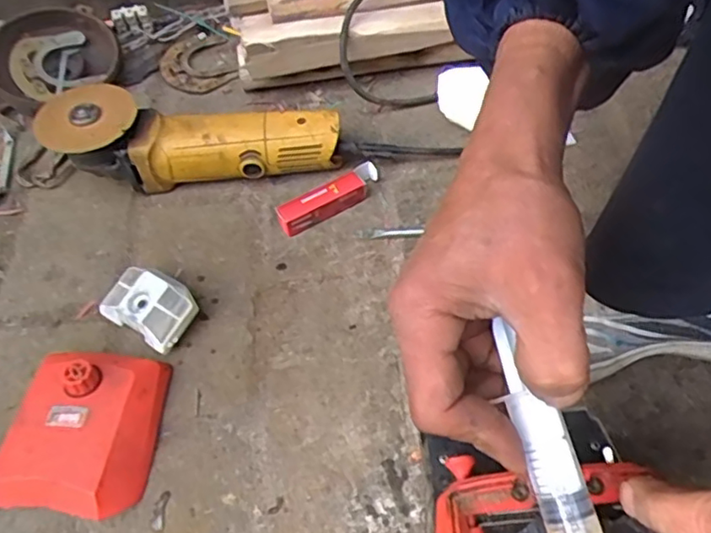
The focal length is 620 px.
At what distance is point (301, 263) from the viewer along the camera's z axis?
1.892 ft

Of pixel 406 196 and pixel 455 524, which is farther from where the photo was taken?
pixel 406 196

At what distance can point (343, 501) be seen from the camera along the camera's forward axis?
0.448m

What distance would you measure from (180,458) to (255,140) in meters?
0.300

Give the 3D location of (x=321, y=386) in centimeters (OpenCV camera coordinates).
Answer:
(-2.7, 9.8, 50.1)

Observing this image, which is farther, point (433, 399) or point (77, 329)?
point (77, 329)

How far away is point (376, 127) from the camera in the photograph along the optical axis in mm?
681

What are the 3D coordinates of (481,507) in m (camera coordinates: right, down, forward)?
(0.063, 0.121, 0.308)

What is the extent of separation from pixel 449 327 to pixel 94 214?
50.2 centimetres

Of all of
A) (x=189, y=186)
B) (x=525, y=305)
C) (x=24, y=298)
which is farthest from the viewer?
(x=189, y=186)

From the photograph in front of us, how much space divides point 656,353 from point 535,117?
307mm

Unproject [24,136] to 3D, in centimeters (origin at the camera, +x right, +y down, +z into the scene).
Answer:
(-39.0, -15.3, 72.3)

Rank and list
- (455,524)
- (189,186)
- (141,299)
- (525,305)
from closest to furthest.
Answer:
(525,305)
(455,524)
(141,299)
(189,186)

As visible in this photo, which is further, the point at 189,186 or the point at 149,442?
the point at 189,186

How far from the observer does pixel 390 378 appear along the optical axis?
19.77 inches

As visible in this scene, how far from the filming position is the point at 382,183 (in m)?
0.628

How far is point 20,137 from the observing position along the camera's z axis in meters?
0.723

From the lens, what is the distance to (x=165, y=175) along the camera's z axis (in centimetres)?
62.0

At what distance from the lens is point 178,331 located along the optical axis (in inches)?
20.16

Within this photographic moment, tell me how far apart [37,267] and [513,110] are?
50.8cm

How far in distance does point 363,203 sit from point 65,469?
34.4cm

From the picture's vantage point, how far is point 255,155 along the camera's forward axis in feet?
1.977

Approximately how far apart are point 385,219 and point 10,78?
497 millimetres
